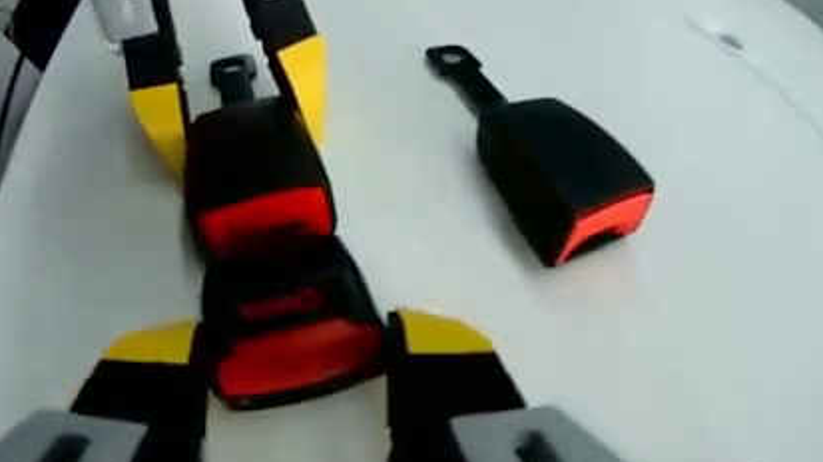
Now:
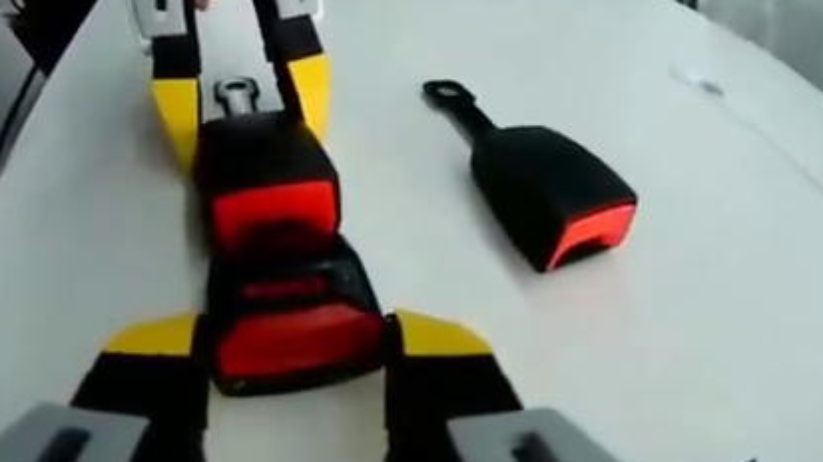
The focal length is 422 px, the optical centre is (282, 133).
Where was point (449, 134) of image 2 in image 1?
[454, 106]
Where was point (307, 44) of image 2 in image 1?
[297, 27]
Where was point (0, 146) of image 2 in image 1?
[0, 151]
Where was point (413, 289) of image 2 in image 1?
[417, 284]
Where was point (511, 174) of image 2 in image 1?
[519, 159]
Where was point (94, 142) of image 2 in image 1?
[89, 140]
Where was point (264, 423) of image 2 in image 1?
[261, 434]
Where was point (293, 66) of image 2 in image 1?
[283, 54]
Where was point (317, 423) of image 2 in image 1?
[313, 434]
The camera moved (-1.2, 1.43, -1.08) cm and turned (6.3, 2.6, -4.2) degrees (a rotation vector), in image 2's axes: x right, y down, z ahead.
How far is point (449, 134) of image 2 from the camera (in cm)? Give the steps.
Same point in image 1: (454, 106)
Lens distortion: too large to triangulate
Depth: about 22.0 cm
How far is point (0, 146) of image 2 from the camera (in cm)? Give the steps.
Same point in image 1: (0, 151)
Lens distortion: too large to triangulate
Depth: about 23.2 cm
